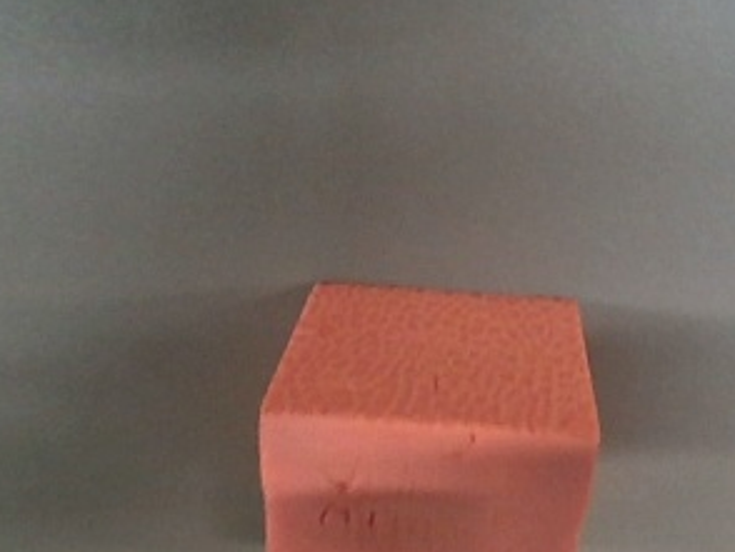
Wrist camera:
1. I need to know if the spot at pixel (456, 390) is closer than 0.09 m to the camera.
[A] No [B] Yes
[A] No
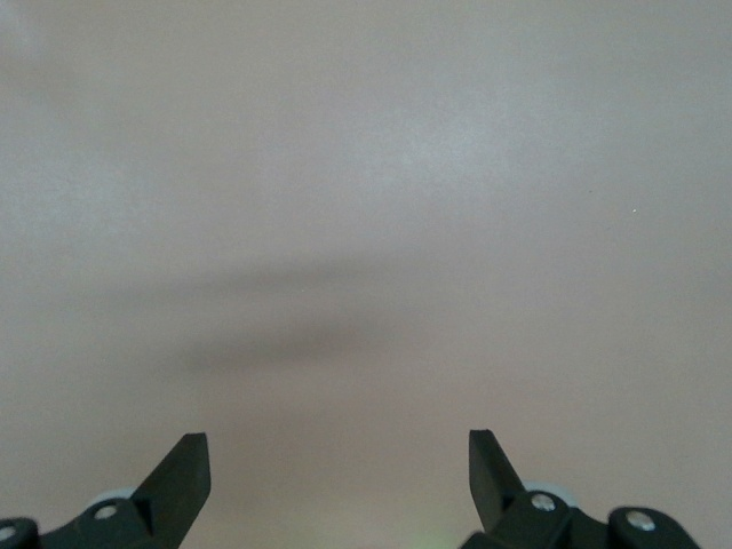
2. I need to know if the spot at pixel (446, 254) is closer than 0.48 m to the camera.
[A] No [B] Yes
[A] No
